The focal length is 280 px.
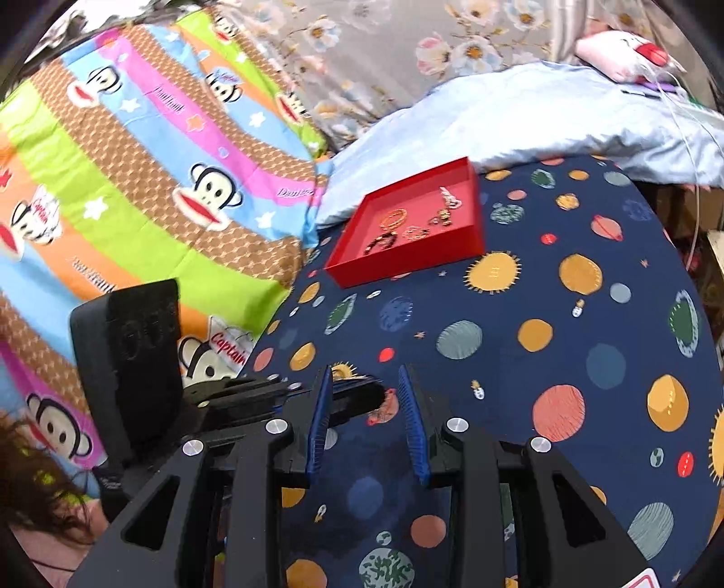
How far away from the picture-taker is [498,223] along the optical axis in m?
0.355

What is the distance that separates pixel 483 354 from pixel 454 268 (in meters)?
0.137

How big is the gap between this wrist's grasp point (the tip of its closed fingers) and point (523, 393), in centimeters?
15.9

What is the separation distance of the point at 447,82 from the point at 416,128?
1.359 feet

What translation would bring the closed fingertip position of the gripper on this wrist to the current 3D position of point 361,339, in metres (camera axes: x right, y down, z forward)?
(-0.003, 0.008, 0.236)

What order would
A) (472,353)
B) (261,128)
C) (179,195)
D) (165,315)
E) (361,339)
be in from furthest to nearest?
(261,128)
(179,195)
(361,339)
(472,353)
(165,315)

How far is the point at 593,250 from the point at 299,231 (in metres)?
0.597

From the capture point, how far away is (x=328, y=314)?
1.460 feet

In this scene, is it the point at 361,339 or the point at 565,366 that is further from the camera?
the point at 361,339

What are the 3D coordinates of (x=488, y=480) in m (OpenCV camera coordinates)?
(0.030, 0.042, 0.053)

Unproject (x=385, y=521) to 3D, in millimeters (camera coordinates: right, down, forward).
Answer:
(19, 189, 190)

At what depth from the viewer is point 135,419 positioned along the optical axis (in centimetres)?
8.6

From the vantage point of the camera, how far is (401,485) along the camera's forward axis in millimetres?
209

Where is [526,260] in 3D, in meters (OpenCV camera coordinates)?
(0.192, -0.052, 0.287)

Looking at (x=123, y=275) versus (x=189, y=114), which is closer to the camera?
(x=123, y=275)

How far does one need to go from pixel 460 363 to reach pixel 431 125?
81.6cm

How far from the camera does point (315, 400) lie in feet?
0.303

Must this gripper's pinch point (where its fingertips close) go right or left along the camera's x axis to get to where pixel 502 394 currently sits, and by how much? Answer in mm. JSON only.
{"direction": "right", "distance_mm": 120}

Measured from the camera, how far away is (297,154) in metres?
0.865

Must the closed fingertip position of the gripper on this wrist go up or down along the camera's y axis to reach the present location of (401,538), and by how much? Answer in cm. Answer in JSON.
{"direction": "down", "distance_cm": 15.9}

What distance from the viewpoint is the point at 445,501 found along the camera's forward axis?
17.9 cm

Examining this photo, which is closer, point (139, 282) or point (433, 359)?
point (433, 359)

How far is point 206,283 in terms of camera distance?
0.523 metres

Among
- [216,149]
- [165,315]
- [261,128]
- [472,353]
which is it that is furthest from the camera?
[261,128]

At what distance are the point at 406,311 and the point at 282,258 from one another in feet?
1.271

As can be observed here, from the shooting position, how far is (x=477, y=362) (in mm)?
250

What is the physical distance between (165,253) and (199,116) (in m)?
0.513
